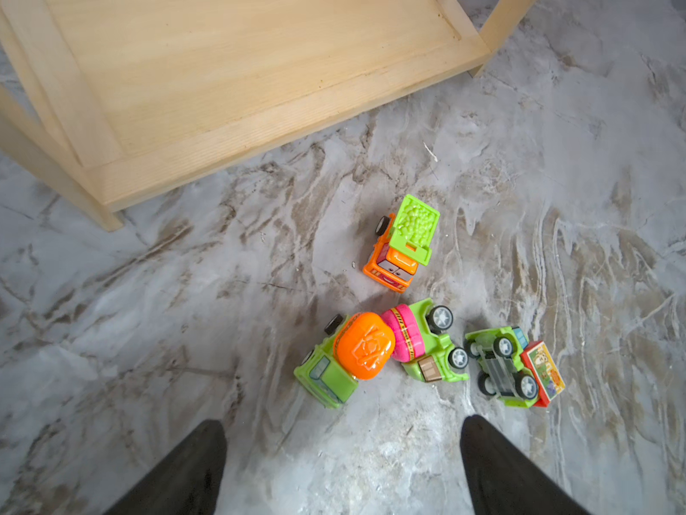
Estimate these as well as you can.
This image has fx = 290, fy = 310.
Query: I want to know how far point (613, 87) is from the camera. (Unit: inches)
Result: 12.5 in
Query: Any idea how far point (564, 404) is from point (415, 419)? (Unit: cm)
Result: 11.6 cm
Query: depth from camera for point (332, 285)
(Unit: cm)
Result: 17.9 cm
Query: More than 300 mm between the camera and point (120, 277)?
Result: Nope
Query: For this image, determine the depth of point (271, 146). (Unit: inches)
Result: 6.8 in
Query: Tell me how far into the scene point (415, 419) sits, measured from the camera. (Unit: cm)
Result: 17.1 cm
